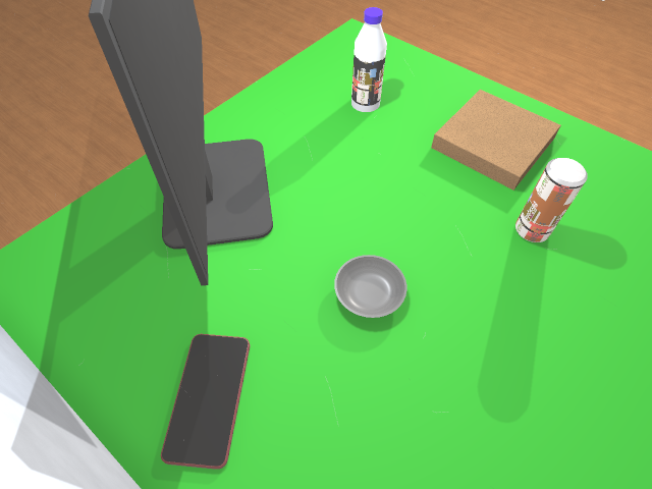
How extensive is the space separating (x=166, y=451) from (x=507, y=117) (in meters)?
0.754

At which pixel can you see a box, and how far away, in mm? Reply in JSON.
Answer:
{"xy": [495, 138], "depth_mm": 811}

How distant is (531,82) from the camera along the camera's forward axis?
6.652 feet

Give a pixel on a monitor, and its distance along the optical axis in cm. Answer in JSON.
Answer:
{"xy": [173, 127], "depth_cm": 45.1}

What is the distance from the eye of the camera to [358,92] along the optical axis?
86.9 centimetres

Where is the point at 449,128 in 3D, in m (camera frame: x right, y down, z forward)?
(0.218, -0.203, 0.824)

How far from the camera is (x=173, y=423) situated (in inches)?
21.89

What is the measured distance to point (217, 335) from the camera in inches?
24.47

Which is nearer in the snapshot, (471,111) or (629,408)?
(629,408)

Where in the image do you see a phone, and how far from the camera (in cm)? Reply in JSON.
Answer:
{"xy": [207, 402], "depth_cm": 57.0}

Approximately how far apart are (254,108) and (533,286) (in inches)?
23.21

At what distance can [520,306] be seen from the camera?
0.658 meters

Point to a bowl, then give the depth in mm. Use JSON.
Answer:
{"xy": [370, 286], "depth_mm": 670}

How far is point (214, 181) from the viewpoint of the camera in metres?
0.779

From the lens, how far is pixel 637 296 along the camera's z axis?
667 millimetres

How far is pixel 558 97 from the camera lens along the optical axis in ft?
6.455

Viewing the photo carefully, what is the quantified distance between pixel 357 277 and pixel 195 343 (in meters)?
0.240

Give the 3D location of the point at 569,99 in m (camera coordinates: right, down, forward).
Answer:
(1.020, -0.607, 1.960)

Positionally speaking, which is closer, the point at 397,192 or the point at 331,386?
the point at 331,386

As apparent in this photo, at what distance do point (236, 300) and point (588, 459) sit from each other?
47.7cm

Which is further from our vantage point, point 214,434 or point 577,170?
point 577,170
